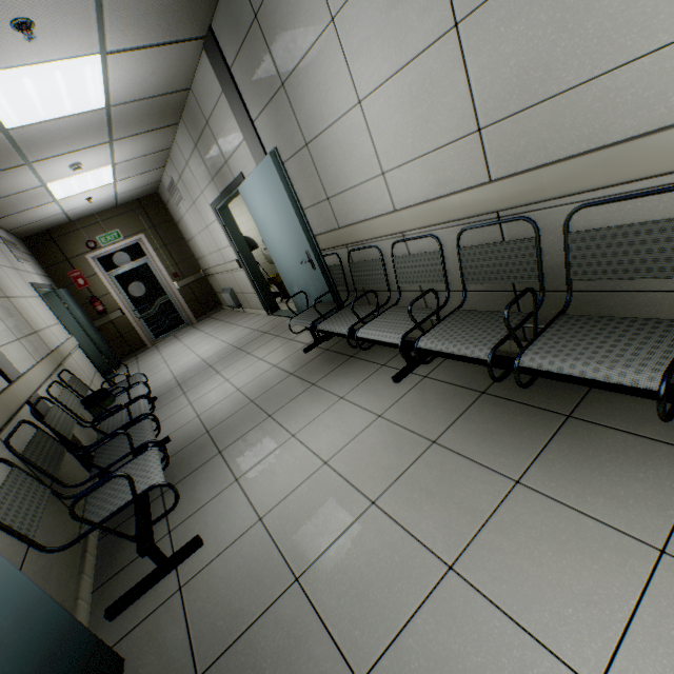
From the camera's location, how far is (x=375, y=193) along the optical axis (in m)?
2.70

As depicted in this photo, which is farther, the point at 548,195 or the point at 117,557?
the point at 117,557

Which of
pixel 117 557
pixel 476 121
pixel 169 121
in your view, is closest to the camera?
pixel 476 121

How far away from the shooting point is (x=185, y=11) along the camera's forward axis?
2.86m

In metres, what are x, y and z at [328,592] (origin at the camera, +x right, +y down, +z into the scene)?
(-0.04, 1.11, 1.46)

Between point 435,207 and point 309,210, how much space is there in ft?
5.50

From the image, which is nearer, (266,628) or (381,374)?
(266,628)

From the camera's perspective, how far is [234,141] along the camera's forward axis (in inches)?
159

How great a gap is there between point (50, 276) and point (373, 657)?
9370 millimetres

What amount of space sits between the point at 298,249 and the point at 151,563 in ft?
9.89

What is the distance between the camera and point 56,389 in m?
3.62

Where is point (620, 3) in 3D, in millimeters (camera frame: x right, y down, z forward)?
(1045, -1227, 1240)

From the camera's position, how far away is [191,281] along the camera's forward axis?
29.4 feet

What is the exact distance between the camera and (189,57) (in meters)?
3.52

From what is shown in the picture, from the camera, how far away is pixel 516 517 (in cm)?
142

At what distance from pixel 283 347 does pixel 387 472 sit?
2895mm

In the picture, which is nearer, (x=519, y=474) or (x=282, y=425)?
(x=519, y=474)

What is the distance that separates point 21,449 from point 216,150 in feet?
13.2

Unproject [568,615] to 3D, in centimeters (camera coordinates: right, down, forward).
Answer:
(75, 90, 109)

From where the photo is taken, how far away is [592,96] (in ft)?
4.69

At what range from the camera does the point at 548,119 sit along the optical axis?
1586 mm

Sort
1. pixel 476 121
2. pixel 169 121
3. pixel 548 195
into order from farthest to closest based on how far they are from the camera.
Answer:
pixel 169 121
pixel 476 121
pixel 548 195

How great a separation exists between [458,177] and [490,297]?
0.83m
